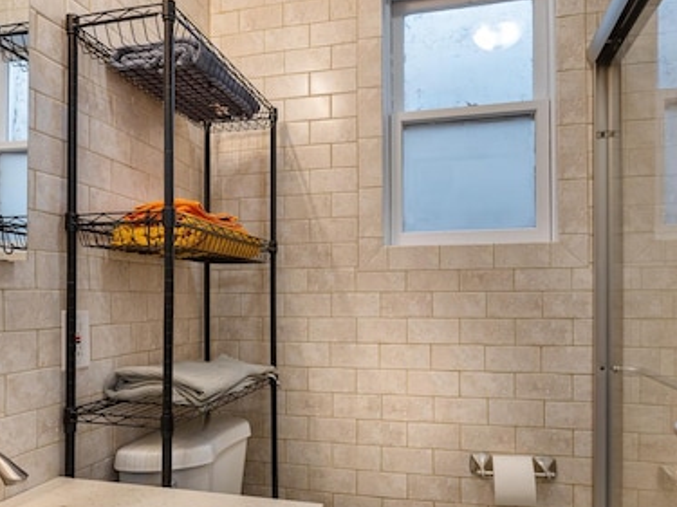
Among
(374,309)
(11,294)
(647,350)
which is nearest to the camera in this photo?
(11,294)

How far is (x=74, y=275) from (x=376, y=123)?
1111 mm

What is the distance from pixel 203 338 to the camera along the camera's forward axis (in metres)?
1.88

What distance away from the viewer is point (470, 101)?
188 centimetres

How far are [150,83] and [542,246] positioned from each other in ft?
4.30

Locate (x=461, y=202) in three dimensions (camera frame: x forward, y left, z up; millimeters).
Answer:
(1847, -442, 179)

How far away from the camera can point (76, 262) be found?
121 centimetres

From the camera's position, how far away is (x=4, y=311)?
1013mm

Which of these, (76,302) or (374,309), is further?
(374,309)

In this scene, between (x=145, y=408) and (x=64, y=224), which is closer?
(x=64, y=224)

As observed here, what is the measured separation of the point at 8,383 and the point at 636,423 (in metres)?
1.55

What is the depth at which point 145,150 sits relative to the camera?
1561 mm

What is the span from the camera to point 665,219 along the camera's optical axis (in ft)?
4.14

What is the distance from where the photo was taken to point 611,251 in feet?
5.20

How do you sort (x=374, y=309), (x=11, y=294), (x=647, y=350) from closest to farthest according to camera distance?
1. (x=11, y=294)
2. (x=647, y=350)
3. (x=374, y=309)

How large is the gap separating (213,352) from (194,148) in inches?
30.3

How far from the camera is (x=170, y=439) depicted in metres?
1.17

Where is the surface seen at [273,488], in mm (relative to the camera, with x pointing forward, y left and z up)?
(1686, 223, -801)

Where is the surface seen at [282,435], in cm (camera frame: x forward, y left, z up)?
(182, 21, -67)

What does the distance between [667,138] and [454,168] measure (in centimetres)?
72

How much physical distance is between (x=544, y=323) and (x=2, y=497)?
4.99 feet

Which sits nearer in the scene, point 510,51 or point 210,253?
point 210,253

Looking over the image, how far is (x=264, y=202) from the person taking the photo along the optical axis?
1.91 m
